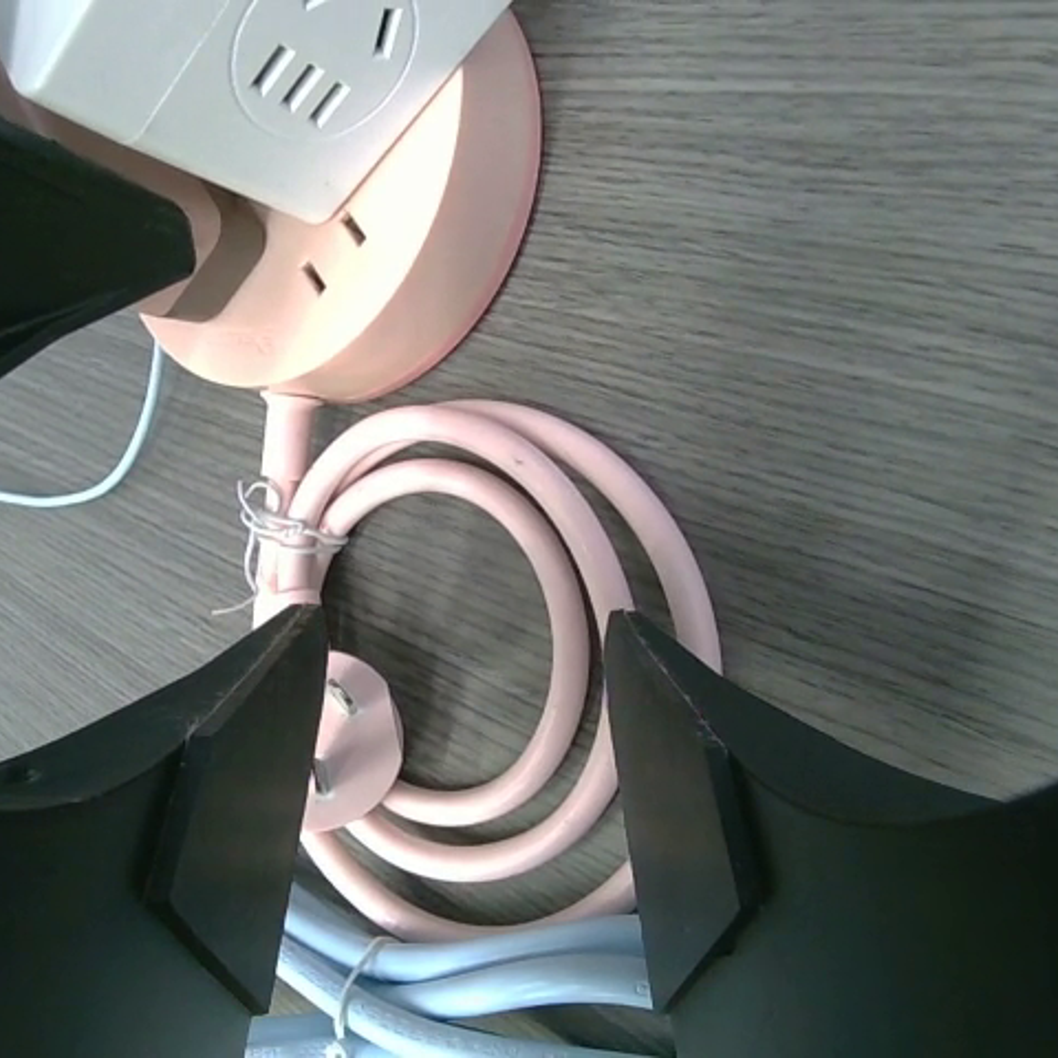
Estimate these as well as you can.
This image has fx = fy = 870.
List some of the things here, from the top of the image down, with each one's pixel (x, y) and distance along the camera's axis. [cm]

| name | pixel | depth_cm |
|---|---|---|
| pink extension cord | [569, 552] | 16.8 |
| light blue cable | [309, 922] | 18.8 |
| light blue cable | [578, 979] | 14.6 |

